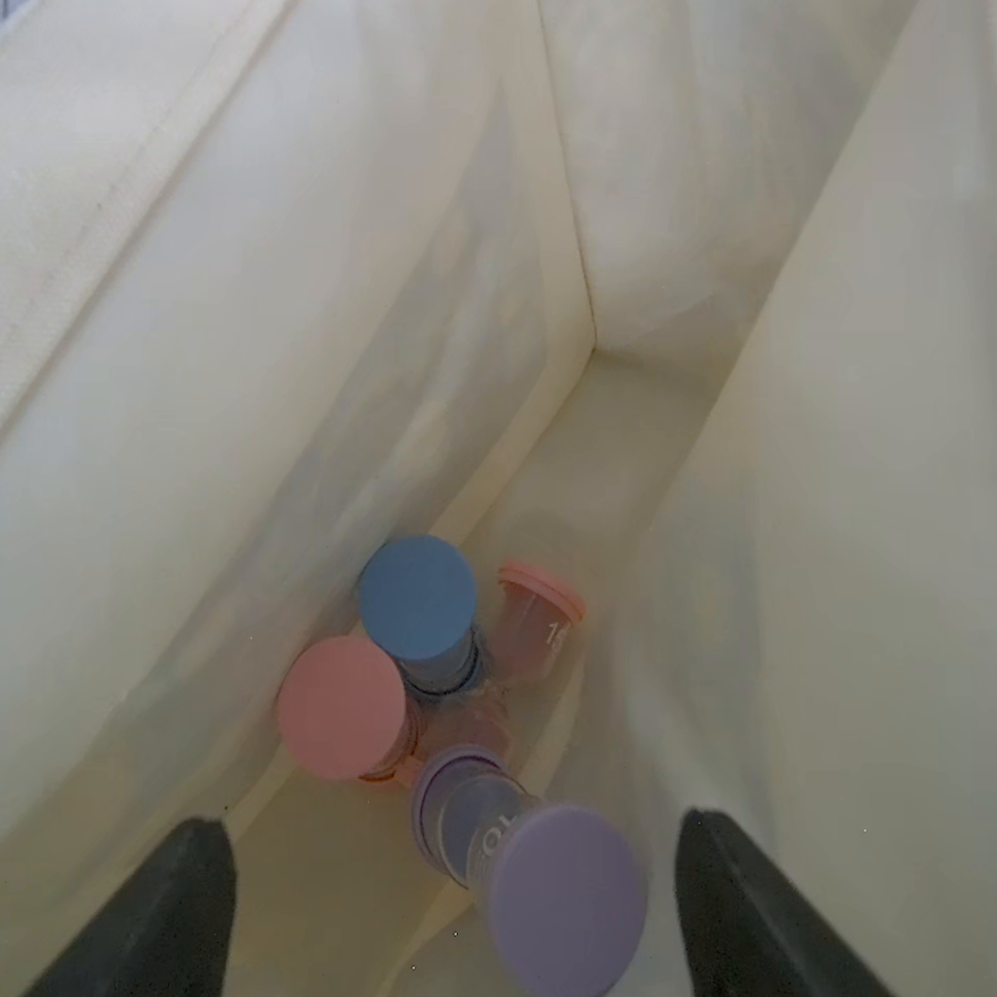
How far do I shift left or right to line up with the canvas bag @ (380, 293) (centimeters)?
left: 2.1 centimeters
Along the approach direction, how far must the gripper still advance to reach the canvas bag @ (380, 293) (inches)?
4.5 inches
